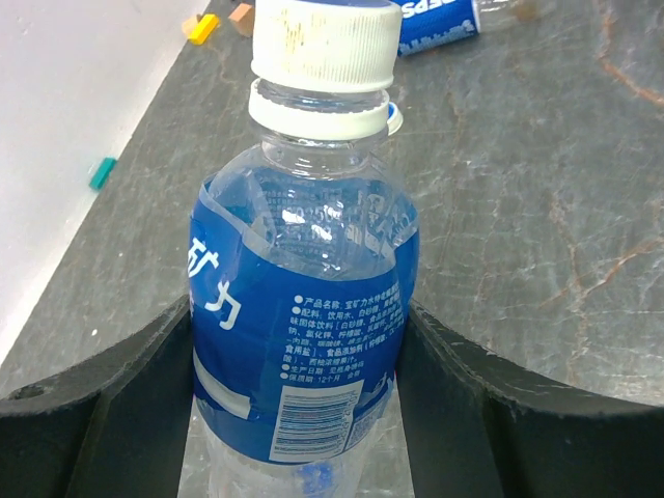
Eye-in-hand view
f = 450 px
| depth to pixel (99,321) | 0.493 meters |
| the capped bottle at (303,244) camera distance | 0.095 meters |
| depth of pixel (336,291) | 0.096 meters |
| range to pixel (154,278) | 0.483 meters |
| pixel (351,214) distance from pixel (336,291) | 0.017 meters |
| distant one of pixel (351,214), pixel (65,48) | pixel (65,48) |
